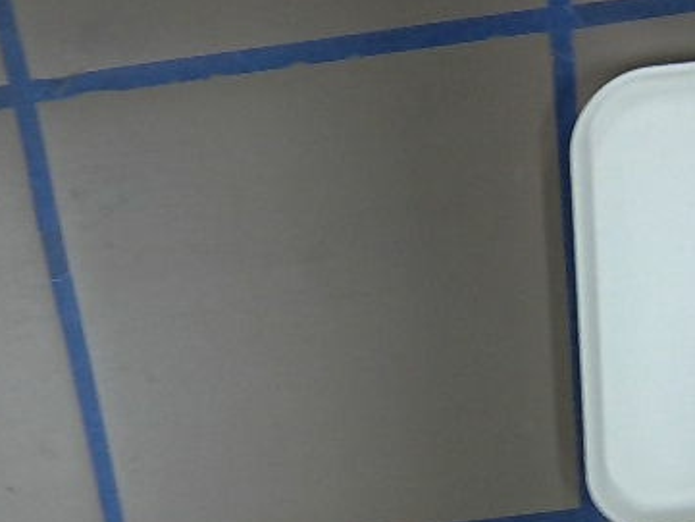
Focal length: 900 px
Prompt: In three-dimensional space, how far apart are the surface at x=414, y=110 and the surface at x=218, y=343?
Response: 14.3 cm.

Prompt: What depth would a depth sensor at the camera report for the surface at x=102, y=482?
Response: 44.6 cm.

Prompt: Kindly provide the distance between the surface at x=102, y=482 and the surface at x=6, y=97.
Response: 18.9 cm.

